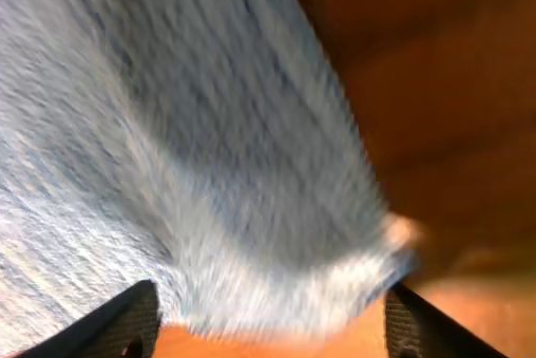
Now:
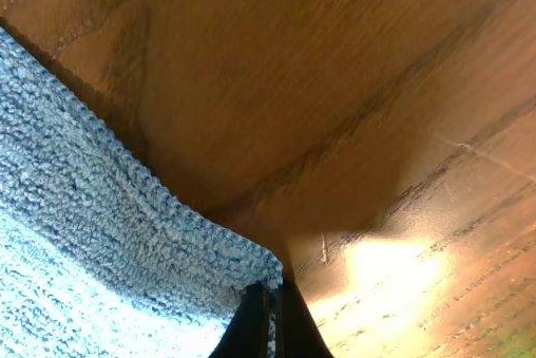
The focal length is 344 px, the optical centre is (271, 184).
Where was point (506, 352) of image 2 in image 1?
out of view
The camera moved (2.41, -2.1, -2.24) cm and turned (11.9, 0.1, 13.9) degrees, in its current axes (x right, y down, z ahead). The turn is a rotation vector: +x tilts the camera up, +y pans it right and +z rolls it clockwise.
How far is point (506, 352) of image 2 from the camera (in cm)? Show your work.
In image 1: out of view, so can't triangulate
Depth ≈ 9.4 cm
